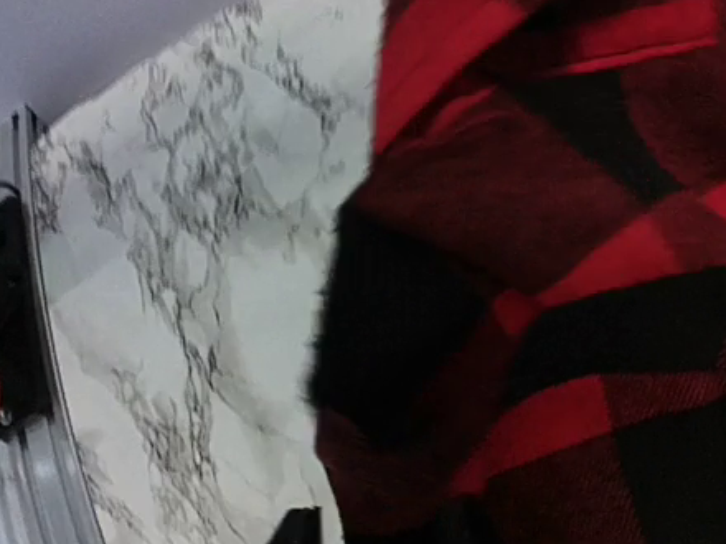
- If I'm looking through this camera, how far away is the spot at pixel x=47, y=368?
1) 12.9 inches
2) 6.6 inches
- 1
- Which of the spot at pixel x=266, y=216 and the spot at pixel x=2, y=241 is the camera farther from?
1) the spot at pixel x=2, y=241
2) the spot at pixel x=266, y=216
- 1
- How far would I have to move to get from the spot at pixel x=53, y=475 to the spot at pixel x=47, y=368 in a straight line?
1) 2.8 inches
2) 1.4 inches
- 1
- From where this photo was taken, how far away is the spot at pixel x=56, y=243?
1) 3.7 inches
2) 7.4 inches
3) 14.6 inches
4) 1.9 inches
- 3
